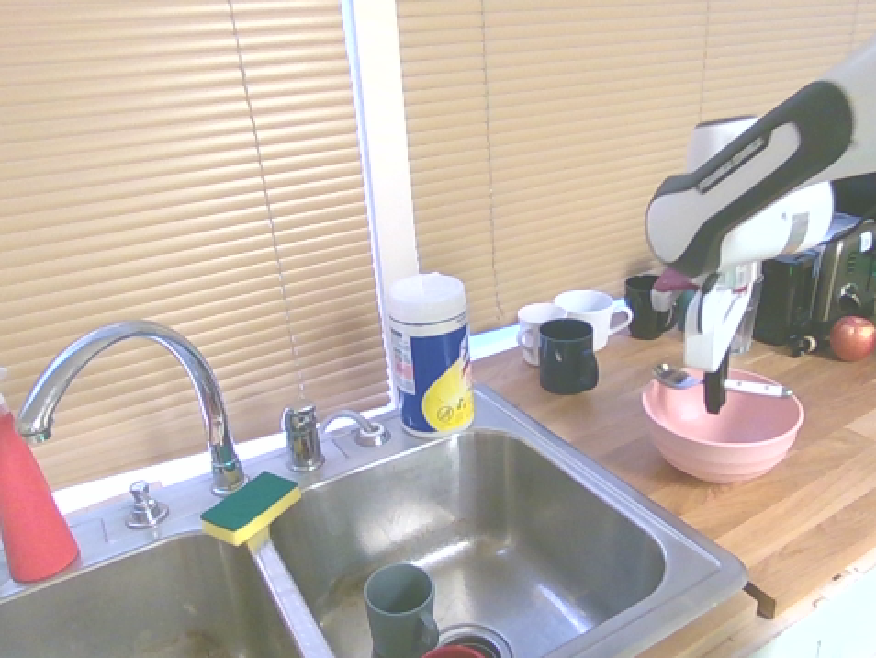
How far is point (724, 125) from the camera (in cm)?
73.3
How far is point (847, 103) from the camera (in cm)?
50.0
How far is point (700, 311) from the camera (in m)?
0.754
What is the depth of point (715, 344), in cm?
76.7
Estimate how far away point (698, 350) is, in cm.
77.5
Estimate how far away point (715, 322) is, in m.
0.760
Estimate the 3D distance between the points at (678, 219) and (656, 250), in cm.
4.9
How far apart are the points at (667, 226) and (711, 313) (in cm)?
13.7
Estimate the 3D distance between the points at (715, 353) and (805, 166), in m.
0.280
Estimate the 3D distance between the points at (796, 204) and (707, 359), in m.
0.187
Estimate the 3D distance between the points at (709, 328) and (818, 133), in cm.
28.5
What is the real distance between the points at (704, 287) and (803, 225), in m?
0.120
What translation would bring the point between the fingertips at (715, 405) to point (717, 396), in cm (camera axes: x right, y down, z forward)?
-0.4, -1.3, -1.8
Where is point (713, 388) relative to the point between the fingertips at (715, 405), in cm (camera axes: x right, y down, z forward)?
-1.0, -2.2, -2.2
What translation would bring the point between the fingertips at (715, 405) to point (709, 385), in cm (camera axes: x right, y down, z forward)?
-1.4, -2.7, -2.2
